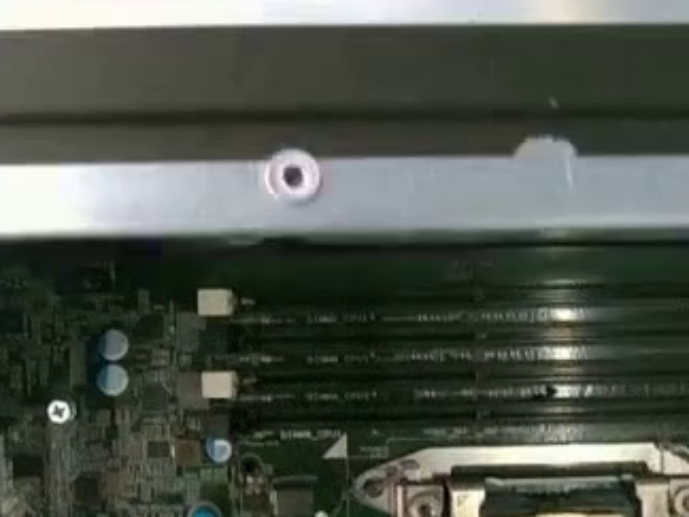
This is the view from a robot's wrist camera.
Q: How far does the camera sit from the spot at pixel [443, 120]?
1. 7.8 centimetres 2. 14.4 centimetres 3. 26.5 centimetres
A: 1
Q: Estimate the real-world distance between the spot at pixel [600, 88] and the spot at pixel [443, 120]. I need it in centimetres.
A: 1.4 centimetres
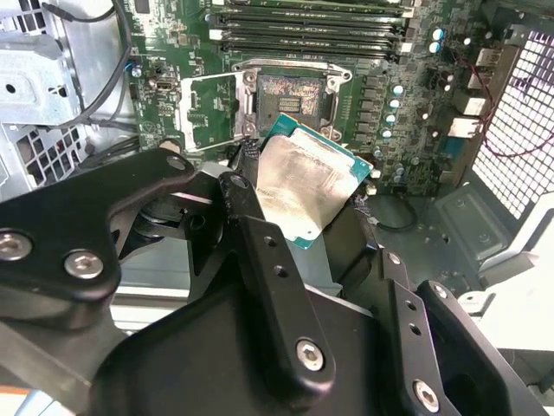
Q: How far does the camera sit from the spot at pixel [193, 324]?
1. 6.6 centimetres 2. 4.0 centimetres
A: 1
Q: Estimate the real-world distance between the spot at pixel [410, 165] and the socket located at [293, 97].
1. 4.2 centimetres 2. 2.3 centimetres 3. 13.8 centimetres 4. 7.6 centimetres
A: 3
